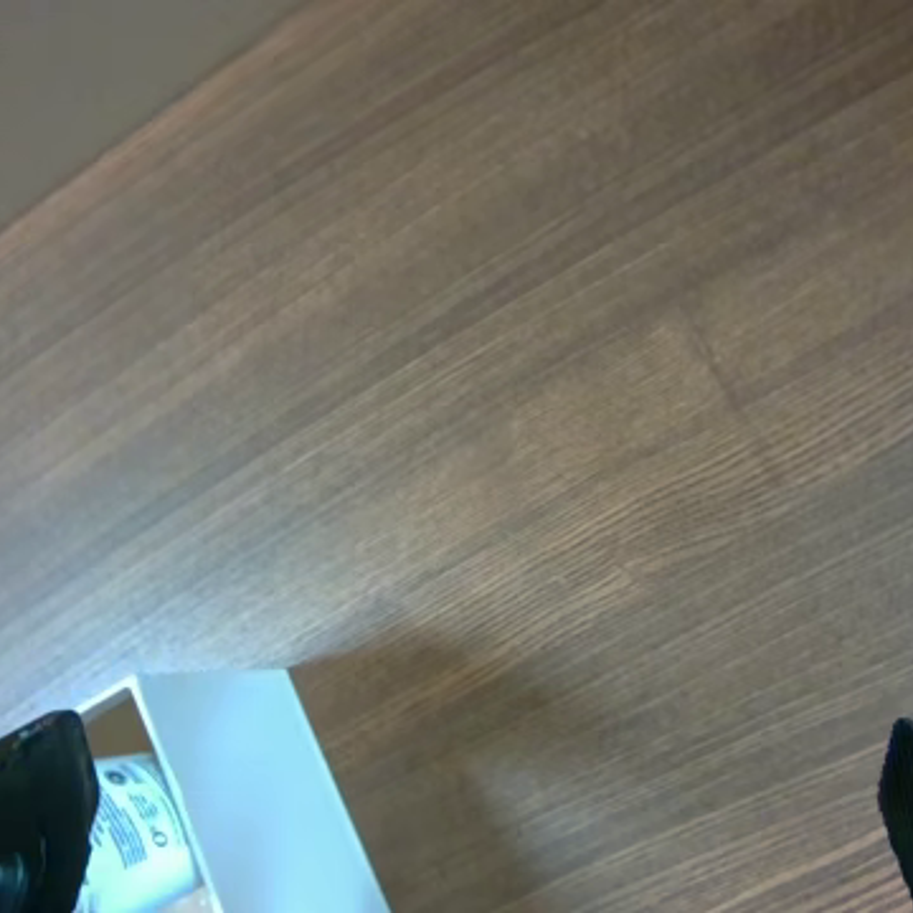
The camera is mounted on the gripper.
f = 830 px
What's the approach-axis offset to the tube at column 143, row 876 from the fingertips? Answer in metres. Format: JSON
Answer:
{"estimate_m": 0.106}
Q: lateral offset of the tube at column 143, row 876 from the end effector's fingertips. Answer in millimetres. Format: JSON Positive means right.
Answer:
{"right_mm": -116}
